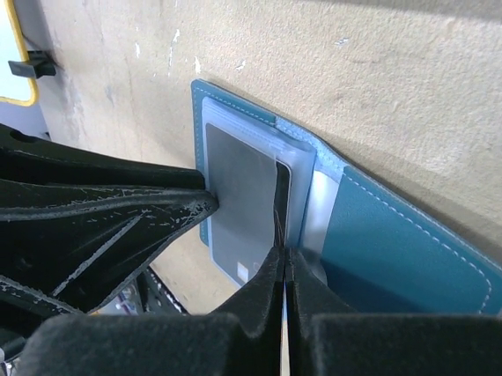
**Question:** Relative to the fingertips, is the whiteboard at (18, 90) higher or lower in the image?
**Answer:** Higher.

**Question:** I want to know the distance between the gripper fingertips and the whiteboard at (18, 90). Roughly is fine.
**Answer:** Approximately 0.40 meters.

